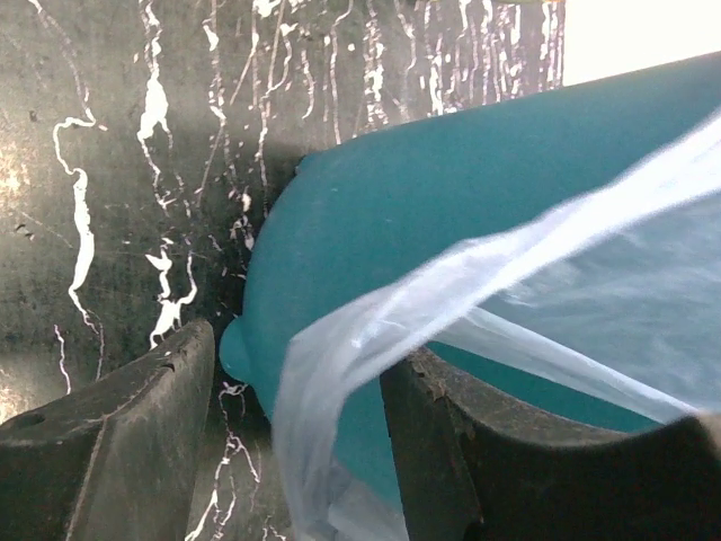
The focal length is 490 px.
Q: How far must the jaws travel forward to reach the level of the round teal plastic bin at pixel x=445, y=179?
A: 58 millimetres.
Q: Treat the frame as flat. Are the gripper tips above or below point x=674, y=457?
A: Above.
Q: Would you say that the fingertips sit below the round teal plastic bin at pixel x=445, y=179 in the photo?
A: Yes.
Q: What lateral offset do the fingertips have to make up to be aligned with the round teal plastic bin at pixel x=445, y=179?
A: 55 millimetres to the right.
